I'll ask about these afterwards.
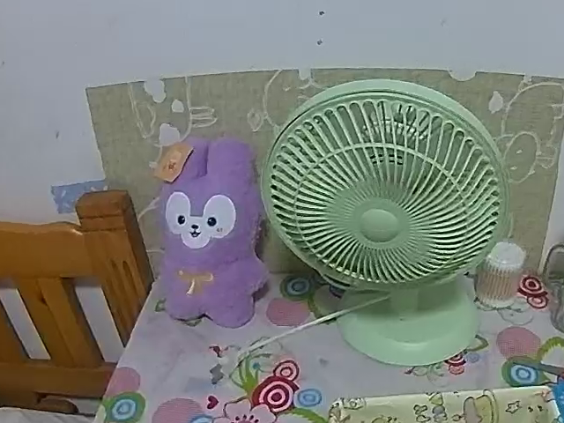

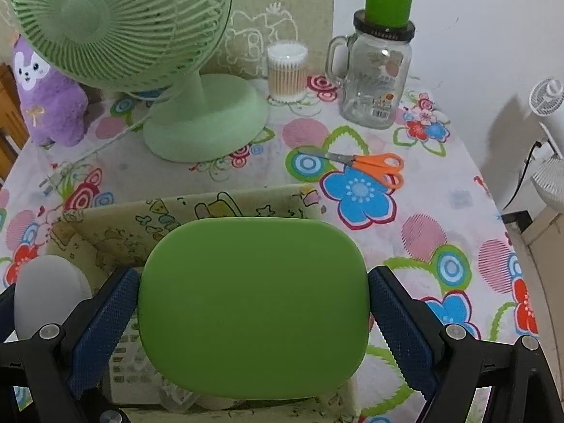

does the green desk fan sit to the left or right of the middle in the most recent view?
Left.

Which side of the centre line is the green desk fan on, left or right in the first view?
Right.

